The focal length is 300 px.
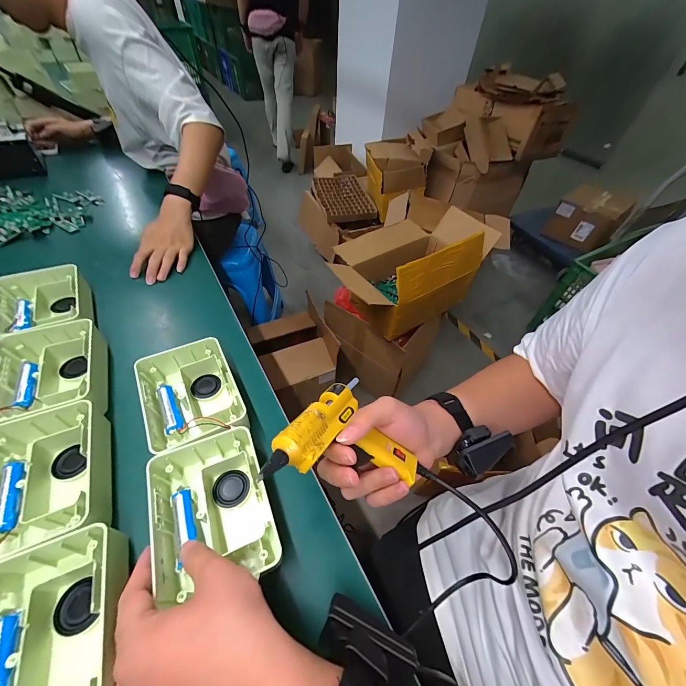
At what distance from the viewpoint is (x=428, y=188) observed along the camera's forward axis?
56.07 inches

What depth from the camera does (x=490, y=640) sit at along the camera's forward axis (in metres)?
0.314

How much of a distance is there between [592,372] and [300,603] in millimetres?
345

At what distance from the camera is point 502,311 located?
5.434 ft

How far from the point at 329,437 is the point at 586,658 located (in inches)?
10.91

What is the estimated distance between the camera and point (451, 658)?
33.8 cm

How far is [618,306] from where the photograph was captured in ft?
0.789

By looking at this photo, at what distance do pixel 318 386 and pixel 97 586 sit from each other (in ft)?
2.662

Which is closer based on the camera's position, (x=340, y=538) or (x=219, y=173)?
(x=340, y=538)

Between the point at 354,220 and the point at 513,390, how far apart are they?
142.5 centimetres

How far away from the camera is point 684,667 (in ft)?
0.668

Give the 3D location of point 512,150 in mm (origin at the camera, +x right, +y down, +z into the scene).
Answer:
(775, -880, 1356)

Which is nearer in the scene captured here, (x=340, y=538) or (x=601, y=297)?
(x=601, y=297)

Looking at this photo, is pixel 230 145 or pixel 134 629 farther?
pixel 230 145

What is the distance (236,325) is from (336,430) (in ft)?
0.990

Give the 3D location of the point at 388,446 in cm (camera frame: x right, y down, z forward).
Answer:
(4.7, 10.7, 30.8)

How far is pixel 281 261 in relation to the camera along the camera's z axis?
5.860 ft

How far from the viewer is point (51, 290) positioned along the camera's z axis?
19.06 inches

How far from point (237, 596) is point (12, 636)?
199 mm

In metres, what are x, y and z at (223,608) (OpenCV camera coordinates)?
(-0.082, 0.182, 0.203)

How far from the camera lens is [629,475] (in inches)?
8.84

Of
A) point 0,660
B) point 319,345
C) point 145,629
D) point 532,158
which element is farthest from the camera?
point 532,158

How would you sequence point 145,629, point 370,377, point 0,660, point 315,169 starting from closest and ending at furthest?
point 145,629, point 0,660, point 370,377, point 315,169
